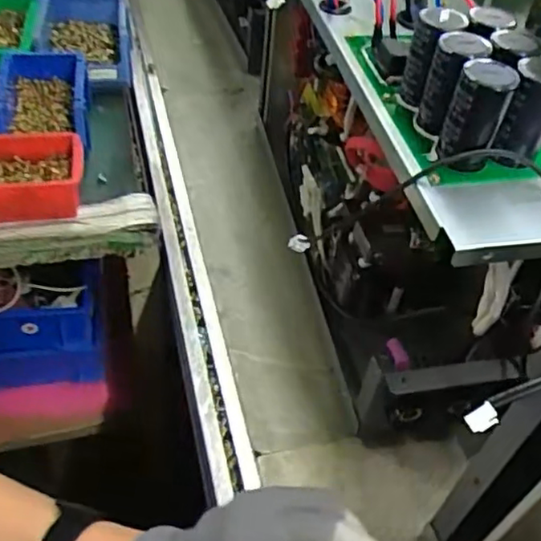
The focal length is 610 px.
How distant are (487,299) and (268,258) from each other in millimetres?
280

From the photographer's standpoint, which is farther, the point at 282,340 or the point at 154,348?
the point at 154,348

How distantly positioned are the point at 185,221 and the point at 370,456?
343mm

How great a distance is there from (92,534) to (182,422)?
0.575m

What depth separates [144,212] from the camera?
0.682 meters

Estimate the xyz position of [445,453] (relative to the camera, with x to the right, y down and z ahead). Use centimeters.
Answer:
(15.8, 16.5, 55.6)

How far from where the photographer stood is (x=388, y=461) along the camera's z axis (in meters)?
0.541

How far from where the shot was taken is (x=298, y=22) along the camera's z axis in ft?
2.118

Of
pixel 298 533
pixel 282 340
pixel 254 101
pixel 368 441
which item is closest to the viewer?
pixel 298 533

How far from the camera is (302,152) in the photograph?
0.743 m

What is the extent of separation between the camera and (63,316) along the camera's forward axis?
2.663 ft

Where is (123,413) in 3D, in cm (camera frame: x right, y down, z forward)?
(-23.3, 22.6, 97.3)

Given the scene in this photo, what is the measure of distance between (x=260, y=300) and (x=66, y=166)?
269mm

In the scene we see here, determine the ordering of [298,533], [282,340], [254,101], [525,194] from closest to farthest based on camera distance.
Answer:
[298,533] → [525,194] → [282,340] → [254,101]

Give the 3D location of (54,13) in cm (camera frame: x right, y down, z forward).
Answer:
(-31.7, -37.8, 88.5)

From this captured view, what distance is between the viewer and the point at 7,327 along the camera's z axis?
0.812m

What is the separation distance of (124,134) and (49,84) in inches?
4.47

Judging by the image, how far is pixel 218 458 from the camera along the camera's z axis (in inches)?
20.87

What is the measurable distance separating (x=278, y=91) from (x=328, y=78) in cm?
28.0

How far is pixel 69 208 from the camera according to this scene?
0.652 meters

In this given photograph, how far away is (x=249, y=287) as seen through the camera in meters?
0.669

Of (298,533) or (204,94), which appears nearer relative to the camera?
(298,533)

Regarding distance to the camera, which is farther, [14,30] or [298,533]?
[14,30]
